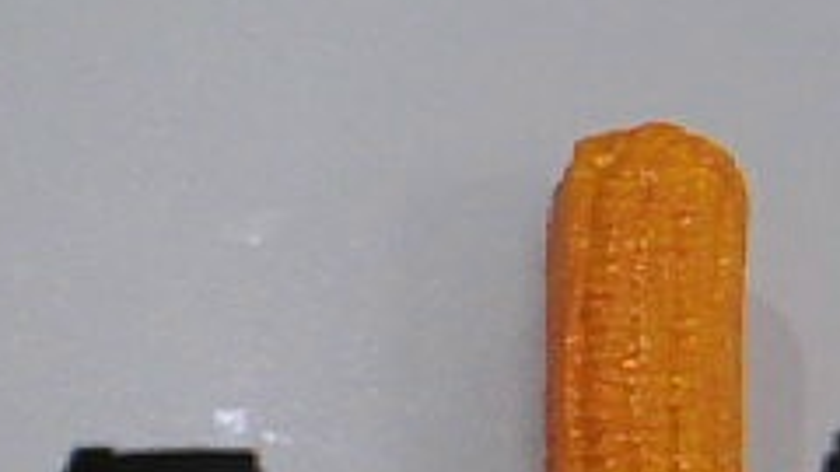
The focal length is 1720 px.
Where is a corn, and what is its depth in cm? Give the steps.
Pixel: (645, 225)
Opposite edges: (547, 426), (743, 426)
Size in the image = 743 − 547 = 196 px
Physical size ≈ 4.0 cm
Distance = focal length × physical size / size in the image = 1720 × 4.0 / 196 = 35.1 cm
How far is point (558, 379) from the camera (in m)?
0.362
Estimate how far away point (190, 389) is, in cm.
40.3
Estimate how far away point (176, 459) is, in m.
0.111
